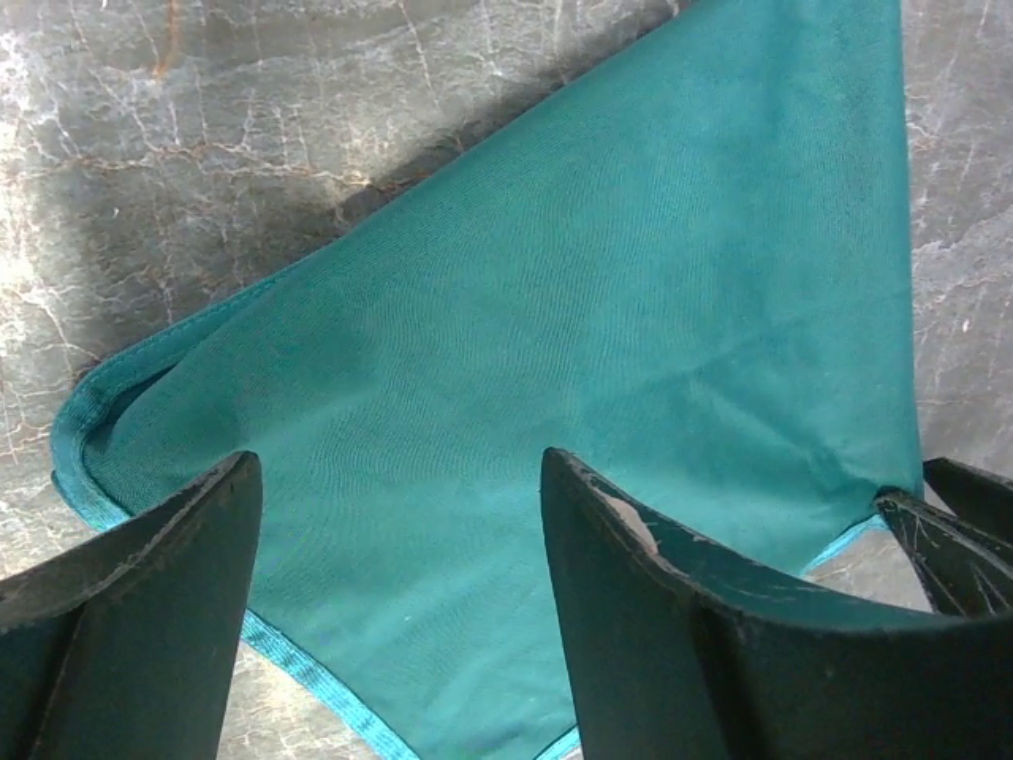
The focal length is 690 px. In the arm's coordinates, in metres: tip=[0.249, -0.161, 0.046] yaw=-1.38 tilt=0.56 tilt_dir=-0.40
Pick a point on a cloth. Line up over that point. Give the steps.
Cloth: pixel (621, 300)
Where the gripper would land: (354, 402)
Error right in the image ≈ 0.080 m
Error up in the image ≈ 0.019 m
Image right, in the arm's axes = (cos(yaw), sin(yaw)) = (cos(-1.38), sin(-1.38)) = (0.190, -0.982)
Image up, in the arm's axes = (-sin(yaw), cos(yaw)) = (0.982, 0.190)
Move = error right * image right + error up * image up = 0.080 * (0.190, -0.982) + 0.019 * (0.982, 0.190) = (0.034, -0.075) m
Target = tip + move = (0.249, -0.161) + (0.034, -0.075) = (0.283, -0.236) m
Distance to move = sqrt(0.034^2 + (-0.075)^2) = 0.082 m
Lined up before moving (within 0.02 m)? 0.082 >= 0.02, so no
